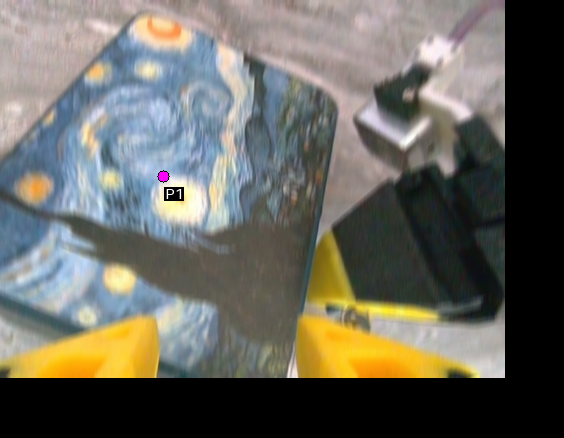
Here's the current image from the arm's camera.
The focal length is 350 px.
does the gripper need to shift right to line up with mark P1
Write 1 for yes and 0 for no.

0

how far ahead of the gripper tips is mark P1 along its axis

Approx. 6.9 centimetres.

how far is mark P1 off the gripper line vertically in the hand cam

1.7 centimetres up.

